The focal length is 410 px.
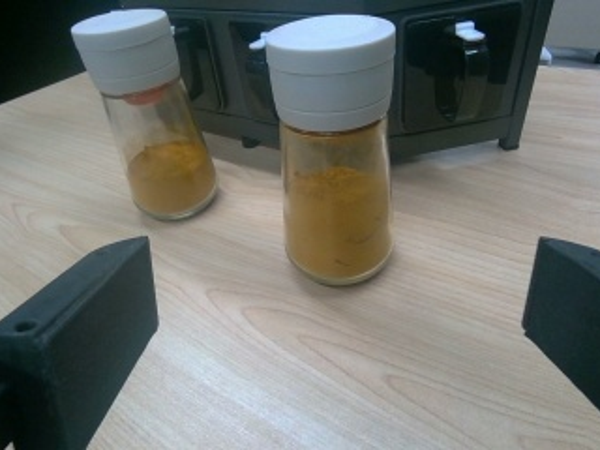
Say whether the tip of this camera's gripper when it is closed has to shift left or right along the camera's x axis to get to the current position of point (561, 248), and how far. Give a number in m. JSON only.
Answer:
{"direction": "right", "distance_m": 0.046}

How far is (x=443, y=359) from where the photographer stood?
0.673ft

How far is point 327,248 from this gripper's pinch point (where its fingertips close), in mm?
117

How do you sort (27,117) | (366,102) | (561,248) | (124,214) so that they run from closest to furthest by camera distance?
(561,248) < (366,102) < (124,214) < (27,117)

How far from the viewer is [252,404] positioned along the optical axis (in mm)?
198

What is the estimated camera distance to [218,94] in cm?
38.4

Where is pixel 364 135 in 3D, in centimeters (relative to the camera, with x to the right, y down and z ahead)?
(3.1, -4.2, 19.4)

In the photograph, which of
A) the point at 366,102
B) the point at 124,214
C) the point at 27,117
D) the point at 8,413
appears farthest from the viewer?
the point at 27,117

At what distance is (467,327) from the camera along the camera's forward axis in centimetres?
21.9

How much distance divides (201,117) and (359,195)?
273 millimetres

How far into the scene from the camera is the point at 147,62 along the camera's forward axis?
9.83 inches

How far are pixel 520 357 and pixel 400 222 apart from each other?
121mm

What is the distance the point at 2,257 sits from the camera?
307mm

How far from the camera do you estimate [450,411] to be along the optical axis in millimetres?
184

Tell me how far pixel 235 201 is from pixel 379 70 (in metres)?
0.189

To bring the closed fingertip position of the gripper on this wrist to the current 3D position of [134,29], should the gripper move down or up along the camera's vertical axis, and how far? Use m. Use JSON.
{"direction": "up", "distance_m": 0.120}

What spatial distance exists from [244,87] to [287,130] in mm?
184

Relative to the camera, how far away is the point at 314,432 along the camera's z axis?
0.604 feet

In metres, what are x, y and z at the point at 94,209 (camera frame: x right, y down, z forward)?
(-0.175, -0.014, 0.349)

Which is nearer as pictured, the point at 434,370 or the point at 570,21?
the point at 434,370

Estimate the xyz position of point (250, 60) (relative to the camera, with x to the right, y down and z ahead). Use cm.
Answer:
(-3.8, -12.5, 31.1)

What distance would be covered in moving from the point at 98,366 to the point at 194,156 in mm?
246

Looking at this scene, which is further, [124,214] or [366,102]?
[124,214]

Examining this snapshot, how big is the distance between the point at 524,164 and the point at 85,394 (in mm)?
353

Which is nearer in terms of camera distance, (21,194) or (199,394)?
(199,394)

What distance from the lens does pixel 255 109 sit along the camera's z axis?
0.371 metres

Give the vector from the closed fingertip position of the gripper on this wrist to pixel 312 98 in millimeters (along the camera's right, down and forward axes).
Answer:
(-4, -62, 66)
